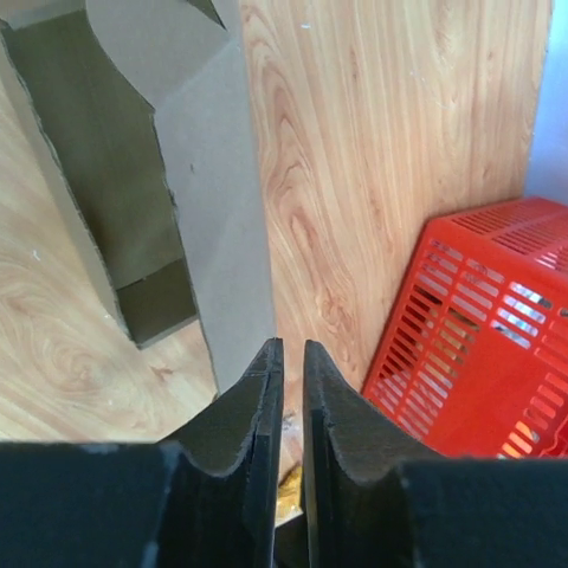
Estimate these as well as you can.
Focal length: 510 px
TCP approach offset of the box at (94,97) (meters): 0.147
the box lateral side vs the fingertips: left
